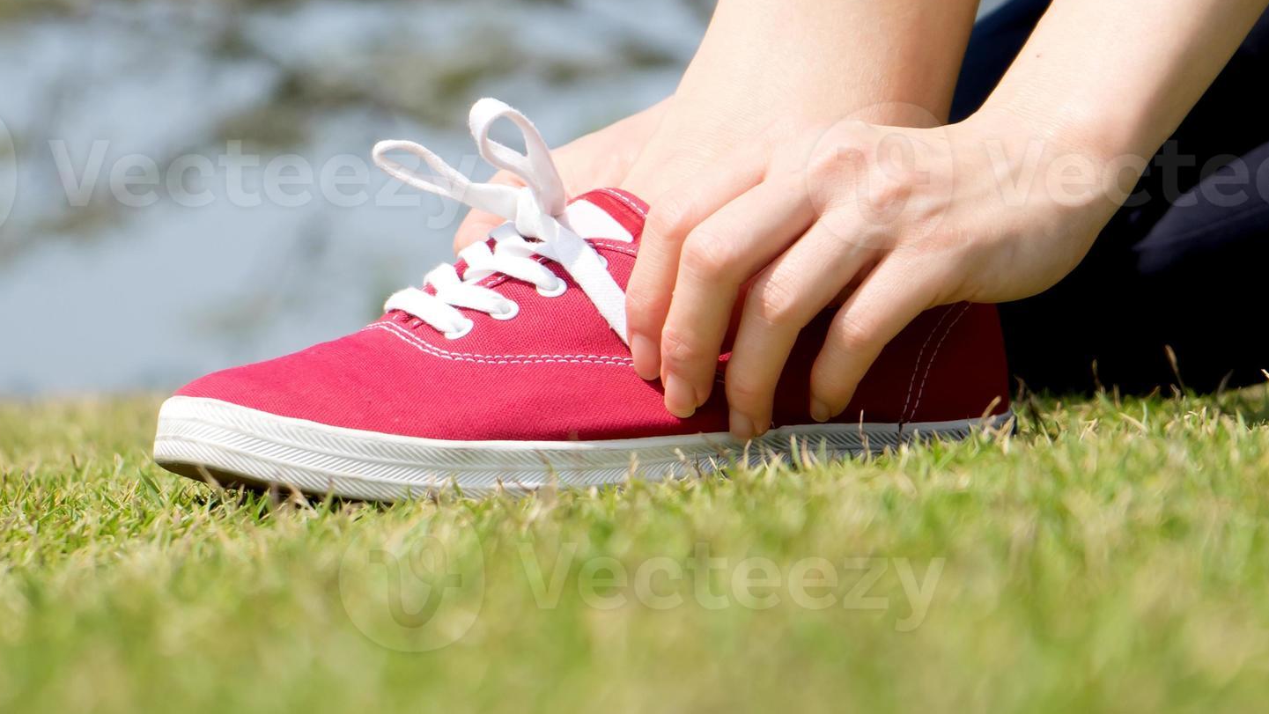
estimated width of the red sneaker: 11 cm
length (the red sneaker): 25 cm
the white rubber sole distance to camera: 68 cm
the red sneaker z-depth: 69 cm
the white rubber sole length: 25 cm
